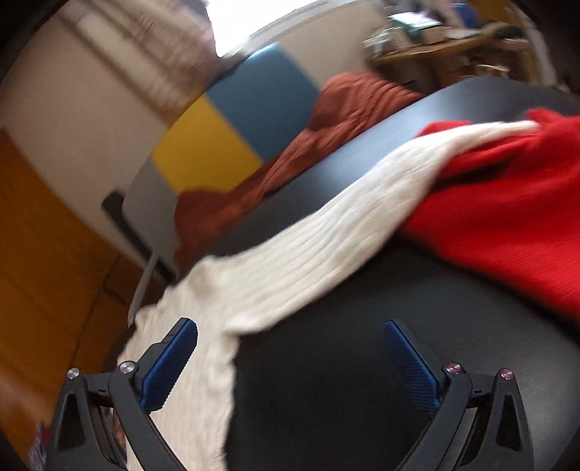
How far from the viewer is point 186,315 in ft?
1.033

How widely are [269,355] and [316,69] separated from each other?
119.9 centimetres

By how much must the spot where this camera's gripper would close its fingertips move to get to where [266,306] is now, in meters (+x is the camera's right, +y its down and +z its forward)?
(-0.024, 0.020, 0.103)

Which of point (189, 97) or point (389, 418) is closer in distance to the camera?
point (389, 418)

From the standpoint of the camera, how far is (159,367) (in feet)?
0.221

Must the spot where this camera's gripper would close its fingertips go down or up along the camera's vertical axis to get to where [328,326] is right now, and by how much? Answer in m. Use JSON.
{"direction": "down", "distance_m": 0.023}

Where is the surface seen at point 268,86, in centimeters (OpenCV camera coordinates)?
(-7.7, -63.4, 67.6)

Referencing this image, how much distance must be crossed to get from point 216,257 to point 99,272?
4.273 ft

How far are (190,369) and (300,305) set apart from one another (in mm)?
164

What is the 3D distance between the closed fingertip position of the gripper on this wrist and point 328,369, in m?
0.060

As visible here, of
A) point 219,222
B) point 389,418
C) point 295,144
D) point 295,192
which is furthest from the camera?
point 219,222

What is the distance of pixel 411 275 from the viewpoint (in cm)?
15.0

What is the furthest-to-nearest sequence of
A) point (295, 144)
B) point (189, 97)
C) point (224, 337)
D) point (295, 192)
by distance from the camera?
1. point (189, 97)
2. point (295, 144)
3. point (295, 192)
4. point (224, 337)

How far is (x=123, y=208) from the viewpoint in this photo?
0.939 meters

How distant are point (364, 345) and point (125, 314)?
4.925 feet

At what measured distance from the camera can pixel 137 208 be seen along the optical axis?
92.2 cm

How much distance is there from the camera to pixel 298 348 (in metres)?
0.177

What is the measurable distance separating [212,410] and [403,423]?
17.3 cm

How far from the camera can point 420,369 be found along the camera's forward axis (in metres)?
0.067

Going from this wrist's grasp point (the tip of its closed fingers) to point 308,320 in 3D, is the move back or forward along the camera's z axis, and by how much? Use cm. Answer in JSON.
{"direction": "forward", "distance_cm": 6.0}

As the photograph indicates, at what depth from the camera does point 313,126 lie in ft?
1.954

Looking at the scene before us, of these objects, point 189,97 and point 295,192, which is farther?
point 189,97

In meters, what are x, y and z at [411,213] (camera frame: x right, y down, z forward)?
(0.092, -0.030, 0.148)

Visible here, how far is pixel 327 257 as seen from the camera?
0.203 m

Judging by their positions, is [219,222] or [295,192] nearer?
[295,192]

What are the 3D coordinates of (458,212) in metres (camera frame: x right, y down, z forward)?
(0.116, -0.028, 0.120)

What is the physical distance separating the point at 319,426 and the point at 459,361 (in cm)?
10.3
